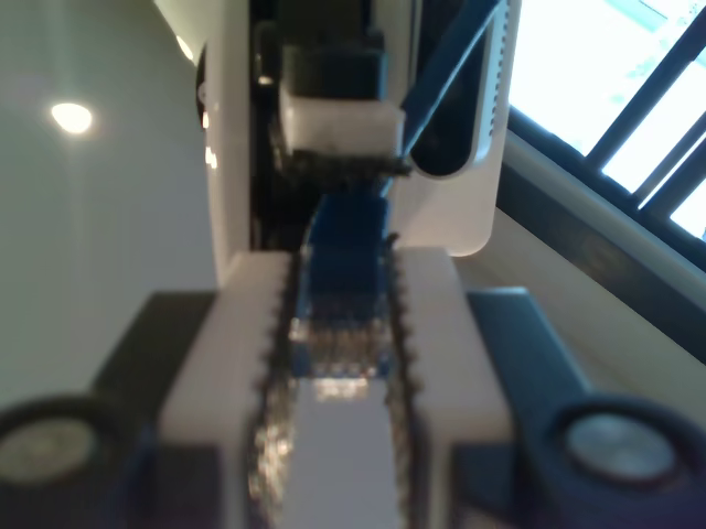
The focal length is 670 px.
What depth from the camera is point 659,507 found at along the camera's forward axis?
0.210 feet

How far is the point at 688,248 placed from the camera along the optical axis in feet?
7.033

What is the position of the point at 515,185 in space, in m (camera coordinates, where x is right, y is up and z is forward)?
(0.551, 0.277, 2.244)

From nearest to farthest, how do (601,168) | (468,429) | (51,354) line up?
(468,429) → (51,354) → (601,168)

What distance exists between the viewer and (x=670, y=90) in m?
2.114

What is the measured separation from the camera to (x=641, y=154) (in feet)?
7.096

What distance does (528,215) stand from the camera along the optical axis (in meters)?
2.241

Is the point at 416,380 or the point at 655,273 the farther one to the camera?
the point at 655,273

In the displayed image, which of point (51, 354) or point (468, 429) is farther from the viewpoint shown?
point (51, 354)

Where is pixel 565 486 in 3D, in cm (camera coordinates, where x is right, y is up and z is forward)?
(2.1, -2.1, 6.7)

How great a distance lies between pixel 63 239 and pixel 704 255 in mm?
1897

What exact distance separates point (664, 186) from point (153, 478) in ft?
7.620

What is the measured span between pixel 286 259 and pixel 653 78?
2.292 m

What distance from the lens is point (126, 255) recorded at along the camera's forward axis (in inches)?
71.35

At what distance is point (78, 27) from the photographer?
1.801 m

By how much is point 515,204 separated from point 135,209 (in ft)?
3.985

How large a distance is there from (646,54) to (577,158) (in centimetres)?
37.0

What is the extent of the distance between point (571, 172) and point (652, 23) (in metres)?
0.505

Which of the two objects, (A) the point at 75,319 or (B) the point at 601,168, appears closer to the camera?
(A) the point at 75,319

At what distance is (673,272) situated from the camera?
6.755 feet

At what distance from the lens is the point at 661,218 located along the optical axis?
216.4cm

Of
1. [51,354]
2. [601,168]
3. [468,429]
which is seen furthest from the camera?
[601,168]

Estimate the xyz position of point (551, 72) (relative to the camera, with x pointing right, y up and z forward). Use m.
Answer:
(0.665, 0.653, 2.245)
